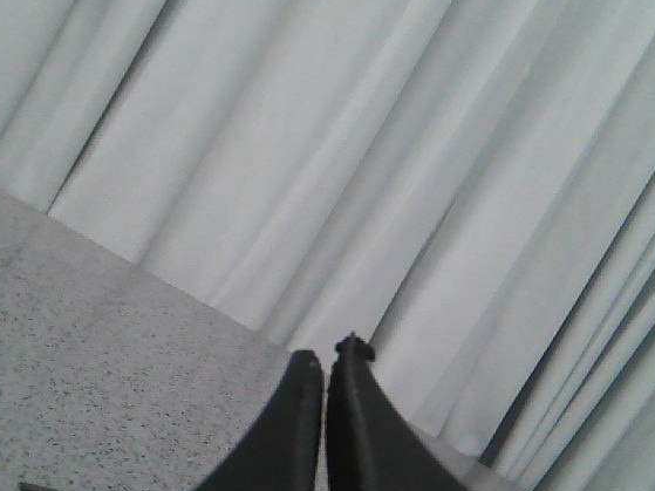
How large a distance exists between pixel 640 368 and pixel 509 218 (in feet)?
1.093

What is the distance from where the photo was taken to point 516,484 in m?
0.811

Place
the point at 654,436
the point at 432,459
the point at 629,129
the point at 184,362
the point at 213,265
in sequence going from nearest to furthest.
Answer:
the point at 432,459
the point at 184,362
the point at 213,265
the point at 629,129
the point at 654,436

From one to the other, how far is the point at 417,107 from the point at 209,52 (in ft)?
0.806

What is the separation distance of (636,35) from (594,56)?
0.171 feet

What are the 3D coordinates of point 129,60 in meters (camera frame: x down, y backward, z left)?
(-0.186, -0.579, 0.199)

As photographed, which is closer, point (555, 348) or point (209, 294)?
point (209, 294)

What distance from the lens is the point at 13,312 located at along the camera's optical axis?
1.288ft

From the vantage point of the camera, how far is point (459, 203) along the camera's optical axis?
0.732 meters

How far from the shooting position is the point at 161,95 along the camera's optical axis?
58.9cm

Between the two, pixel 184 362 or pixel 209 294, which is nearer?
pixel 184 362

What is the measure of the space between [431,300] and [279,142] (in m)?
0.277

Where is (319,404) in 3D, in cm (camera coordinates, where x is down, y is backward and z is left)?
(2.5, -9.1, 0.1)

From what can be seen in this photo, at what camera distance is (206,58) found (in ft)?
1.943

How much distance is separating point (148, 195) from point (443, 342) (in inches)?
15.71

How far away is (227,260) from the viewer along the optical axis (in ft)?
2.138

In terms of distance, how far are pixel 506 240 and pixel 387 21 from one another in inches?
11.78

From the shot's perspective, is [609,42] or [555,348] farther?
[555,348]

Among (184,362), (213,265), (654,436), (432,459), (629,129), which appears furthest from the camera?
(654,436)

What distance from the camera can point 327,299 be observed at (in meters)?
0.688

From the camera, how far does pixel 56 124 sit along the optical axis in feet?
1.880

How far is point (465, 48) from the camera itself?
2.206 ft

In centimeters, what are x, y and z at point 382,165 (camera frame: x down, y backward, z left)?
(-9.5, -68.5, -6.6)
